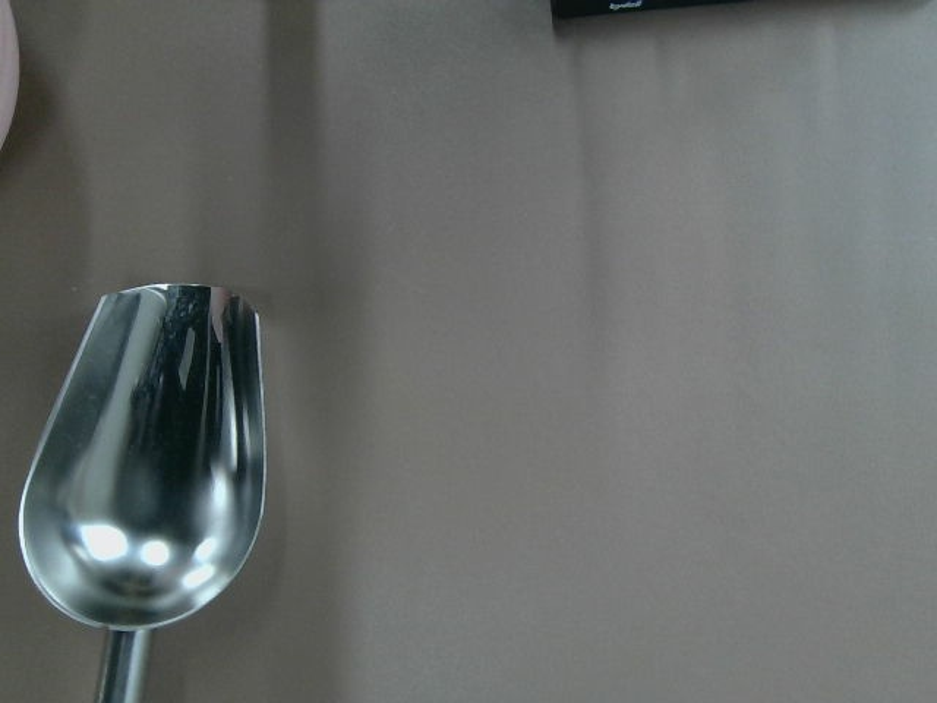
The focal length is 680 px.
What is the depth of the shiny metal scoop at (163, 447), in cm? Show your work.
True size ≈ 14.7 cm
Opposite edges: (95, 626), (223, 293)
Apparent size = √((223 - 95)² + (626 - 293)²) = 357 px
Depth = focal length · true size / apparent size = 680 · 14.7 / 357 = 28.0 cm
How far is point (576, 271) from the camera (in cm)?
32.9
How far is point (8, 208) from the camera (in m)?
0.319
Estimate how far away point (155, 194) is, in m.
0.322
